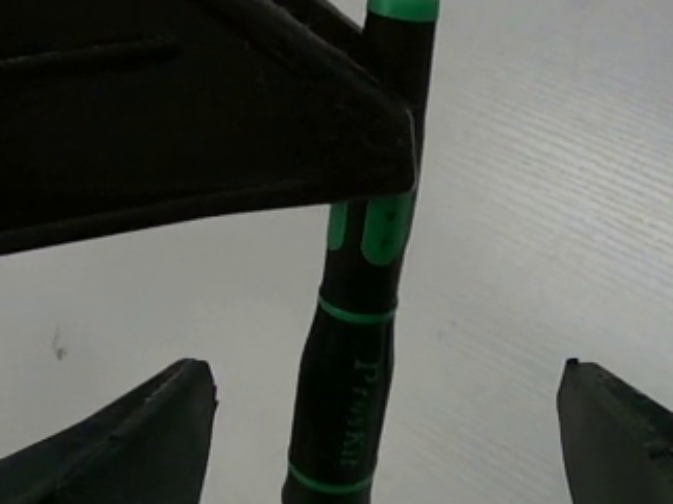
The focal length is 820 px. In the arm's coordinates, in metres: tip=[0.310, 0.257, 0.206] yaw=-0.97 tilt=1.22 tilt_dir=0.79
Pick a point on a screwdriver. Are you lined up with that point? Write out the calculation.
Screwdriver: at (355, 392)
Where the gripper would land if it went straight down: (382, 378)
Offset right in the picture ~ 0.001 m
Offset up in the picture ~ -0.004 m
Picture right, in the arm's axes = (cos(yaw), sin(yaw)) = (cos(-0.97), sin(-0.97)) = (0.565, -0.825)
Picture up, in the arm's axes = (-sin(yaw), cos(yaw)) = (0.825, 0.565)
Move = offset right * picture right + offset up * picture up = 0.001 * (0.565, -0.825) + (-0.004) * (0.825, 0.565) = (-0.003, -0.003) m
Goal = tip + move = (0.310, 0.257) + (-0.003, -0.003) = (0.307, 0.254) m
Length of the move = sqrt((-0.003)**2 + (-0.003)**2) = 0.004 m
Lined up (within 0.02 m)? 0.004 < 0.02, so yes
